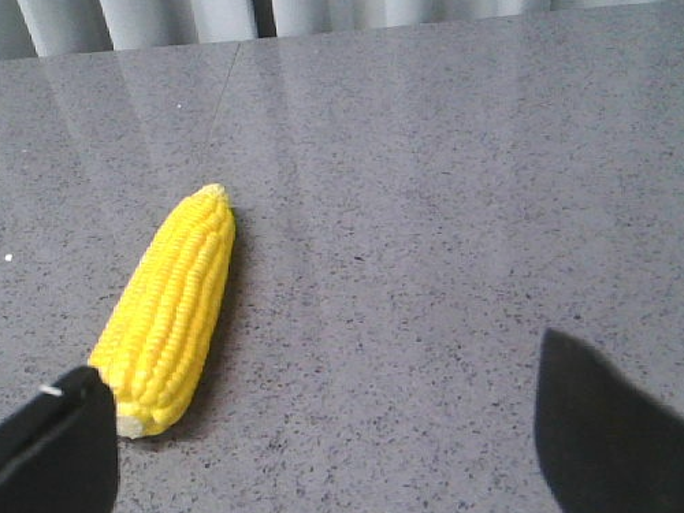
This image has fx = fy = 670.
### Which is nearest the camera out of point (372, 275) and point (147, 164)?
Point (372, 275).

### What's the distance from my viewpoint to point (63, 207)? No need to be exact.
480 mm.

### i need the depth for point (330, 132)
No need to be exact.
529 mm.

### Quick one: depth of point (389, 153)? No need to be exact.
496 mm.

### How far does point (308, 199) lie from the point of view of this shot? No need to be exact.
461 mm.

